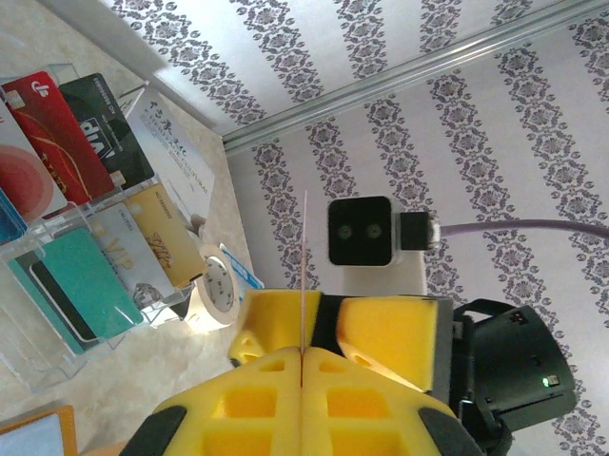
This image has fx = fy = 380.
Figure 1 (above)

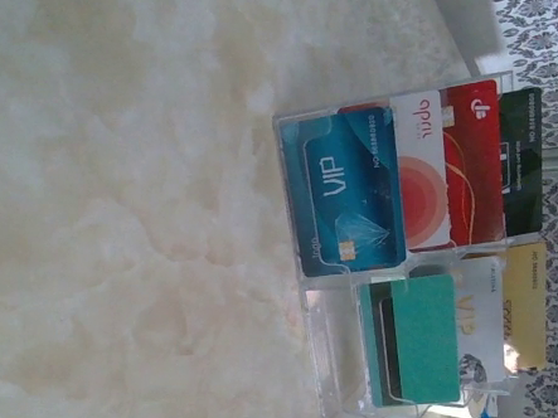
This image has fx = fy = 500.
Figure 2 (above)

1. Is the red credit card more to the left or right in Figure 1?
left
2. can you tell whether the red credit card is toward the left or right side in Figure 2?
right
